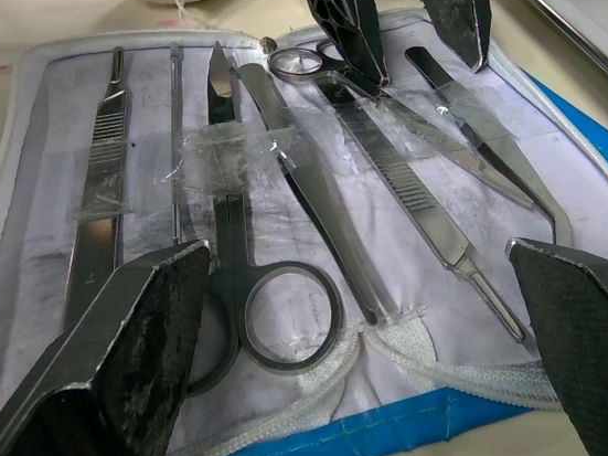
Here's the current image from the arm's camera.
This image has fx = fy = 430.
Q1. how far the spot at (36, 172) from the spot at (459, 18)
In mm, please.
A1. Approx. 155 mm.

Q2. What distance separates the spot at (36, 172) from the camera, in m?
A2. Approx. 0.127 m.

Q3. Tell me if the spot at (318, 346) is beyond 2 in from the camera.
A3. Yes.

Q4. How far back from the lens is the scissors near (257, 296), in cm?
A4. Approx. 10.5 cm.

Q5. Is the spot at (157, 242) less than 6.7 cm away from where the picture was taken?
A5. No.

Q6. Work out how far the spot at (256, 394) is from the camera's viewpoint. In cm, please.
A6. Approx. 9.0 cm.

